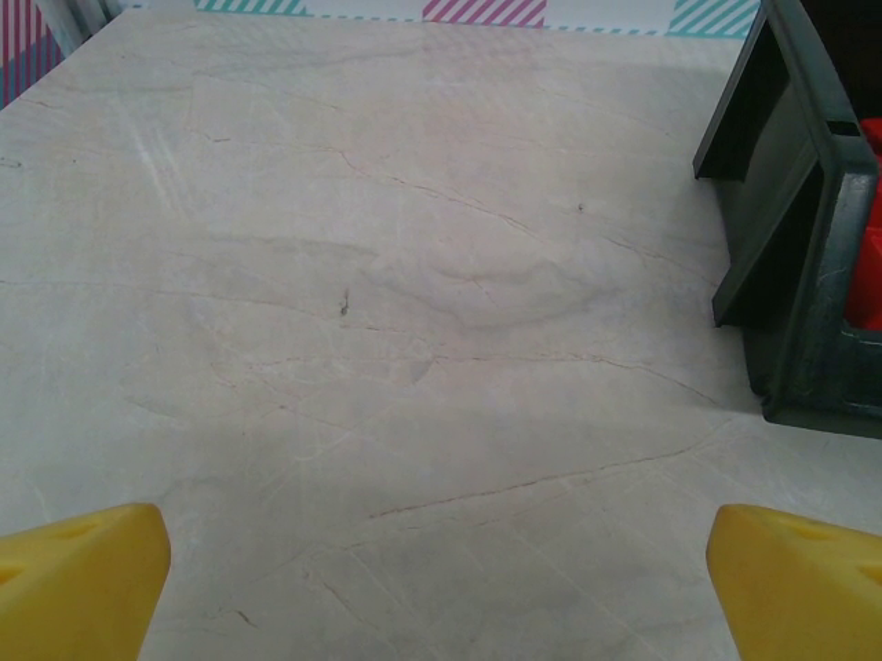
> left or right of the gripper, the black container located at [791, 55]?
That's right.
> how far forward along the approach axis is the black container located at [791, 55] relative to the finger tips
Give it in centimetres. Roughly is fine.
Roughly 12 centimetres ahead of the tips.
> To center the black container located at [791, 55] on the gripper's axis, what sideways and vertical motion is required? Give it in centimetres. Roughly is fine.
Move 11 centimetres right and 8 centimetres up.
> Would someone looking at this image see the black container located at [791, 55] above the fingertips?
Yes.
